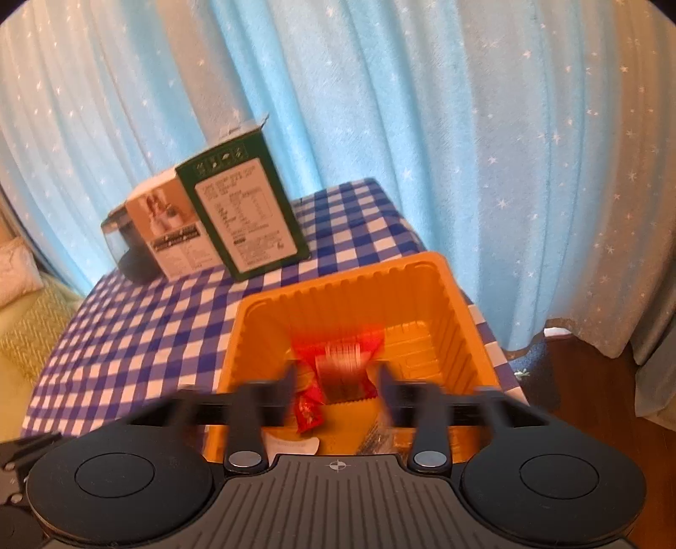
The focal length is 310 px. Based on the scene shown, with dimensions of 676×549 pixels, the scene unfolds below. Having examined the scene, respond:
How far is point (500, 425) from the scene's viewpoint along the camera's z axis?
66 mm

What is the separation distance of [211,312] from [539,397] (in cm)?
104.4

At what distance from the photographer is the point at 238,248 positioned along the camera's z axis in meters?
0.44

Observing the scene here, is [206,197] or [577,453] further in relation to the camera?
[206,197]

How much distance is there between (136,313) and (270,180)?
364 mm

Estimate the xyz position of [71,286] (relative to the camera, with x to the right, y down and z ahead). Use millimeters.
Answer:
(-1317, -30, 1162)

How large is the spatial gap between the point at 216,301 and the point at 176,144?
535mm

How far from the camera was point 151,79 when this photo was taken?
56.2cm

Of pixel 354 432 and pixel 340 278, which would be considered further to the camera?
pixel 340 278

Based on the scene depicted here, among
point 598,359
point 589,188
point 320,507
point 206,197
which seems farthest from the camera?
point 598,359

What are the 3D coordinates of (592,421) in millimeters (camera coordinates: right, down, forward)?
(863, 436, 744)

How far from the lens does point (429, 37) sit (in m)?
0.44

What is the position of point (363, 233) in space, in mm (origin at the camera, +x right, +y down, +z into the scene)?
(40, -90, 477)

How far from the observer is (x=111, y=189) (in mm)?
796

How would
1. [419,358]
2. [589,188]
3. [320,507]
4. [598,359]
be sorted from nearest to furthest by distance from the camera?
[320,507]
[419,358]
[589,188]
[598,359]

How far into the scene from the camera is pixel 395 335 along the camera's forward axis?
1.046ft

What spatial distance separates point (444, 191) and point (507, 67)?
336 millimetres

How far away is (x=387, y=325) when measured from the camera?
1.071 feet

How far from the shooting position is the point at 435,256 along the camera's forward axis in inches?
11.60

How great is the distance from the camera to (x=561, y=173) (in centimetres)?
57.2

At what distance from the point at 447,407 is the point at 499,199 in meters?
0.72

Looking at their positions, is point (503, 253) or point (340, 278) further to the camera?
point (503, 253)

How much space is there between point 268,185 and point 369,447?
0.33 meters
